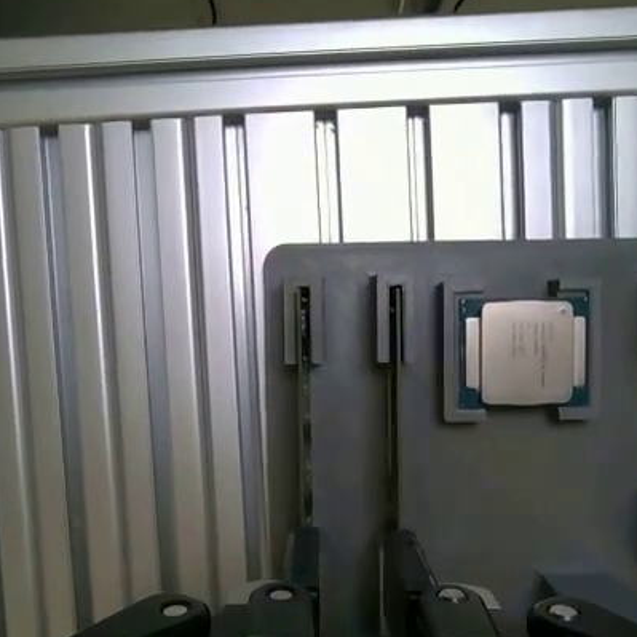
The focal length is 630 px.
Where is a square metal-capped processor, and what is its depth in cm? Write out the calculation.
Location: (527, 340)
Edges: (526, 300), (526, 404)
Size in the image = 404 - 300 = 104 px
Physical size ~ 4.2 cm
Distance from the camera = focal length * physical size / size in the image = 630 * 4.2 / 104 = 25.4 cm
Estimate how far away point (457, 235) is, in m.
0.27
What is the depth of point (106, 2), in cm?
107.1
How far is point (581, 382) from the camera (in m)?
0.26
